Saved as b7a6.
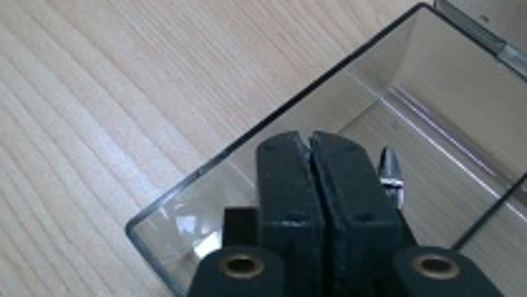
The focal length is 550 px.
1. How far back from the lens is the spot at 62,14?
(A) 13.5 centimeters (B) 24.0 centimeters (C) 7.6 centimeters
(B) 24.0 centimeters
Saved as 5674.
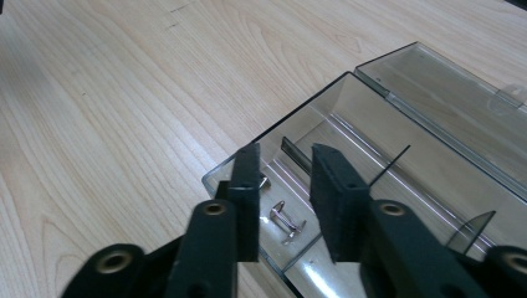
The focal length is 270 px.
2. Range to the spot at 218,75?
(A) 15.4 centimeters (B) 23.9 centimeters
(B) 23.9 centimeters
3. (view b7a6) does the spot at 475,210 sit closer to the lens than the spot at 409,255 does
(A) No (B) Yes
(A) No
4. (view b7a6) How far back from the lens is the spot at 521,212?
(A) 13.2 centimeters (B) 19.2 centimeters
(B) 19.2 centimeters
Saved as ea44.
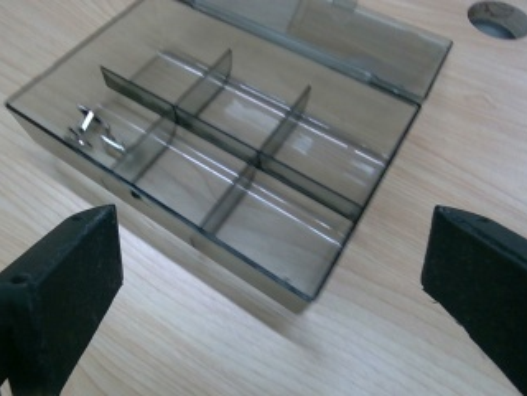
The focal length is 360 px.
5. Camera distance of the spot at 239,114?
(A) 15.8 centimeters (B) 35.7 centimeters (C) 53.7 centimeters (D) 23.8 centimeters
(D) 23.8 centimeters
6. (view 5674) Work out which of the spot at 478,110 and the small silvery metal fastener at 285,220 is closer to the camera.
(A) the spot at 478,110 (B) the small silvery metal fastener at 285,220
(B) the small silvery metal fastener at 285,220
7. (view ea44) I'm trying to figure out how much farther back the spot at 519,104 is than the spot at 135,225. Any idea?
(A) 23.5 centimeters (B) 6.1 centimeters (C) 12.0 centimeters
(B) 6.1 centimeters
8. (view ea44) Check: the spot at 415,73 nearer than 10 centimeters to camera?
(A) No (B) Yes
(A) No
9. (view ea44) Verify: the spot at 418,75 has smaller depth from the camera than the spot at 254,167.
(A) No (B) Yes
(A) No
